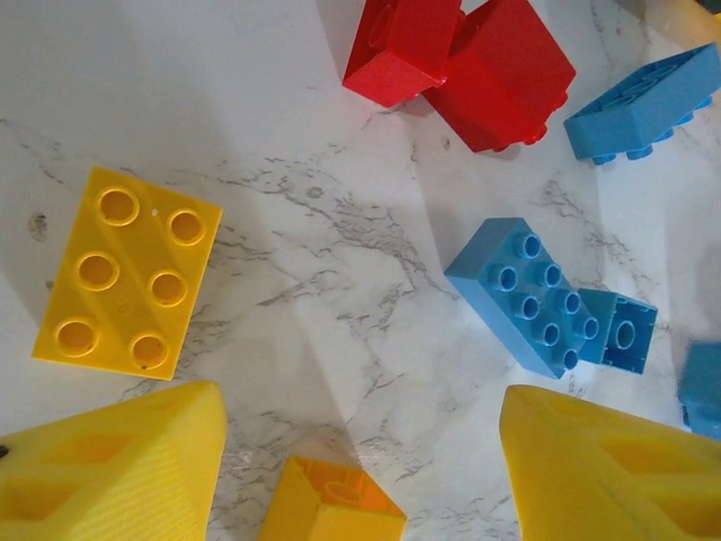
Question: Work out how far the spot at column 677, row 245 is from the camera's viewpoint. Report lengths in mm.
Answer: 239 mm

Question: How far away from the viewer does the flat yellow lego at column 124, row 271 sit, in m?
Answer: 0.107 m

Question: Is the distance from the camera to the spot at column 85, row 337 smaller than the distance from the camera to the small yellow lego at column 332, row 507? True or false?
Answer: true

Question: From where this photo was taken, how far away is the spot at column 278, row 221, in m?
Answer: 0.144 m

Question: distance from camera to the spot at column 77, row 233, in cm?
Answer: 10.3 cm

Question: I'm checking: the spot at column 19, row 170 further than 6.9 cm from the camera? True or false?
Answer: true

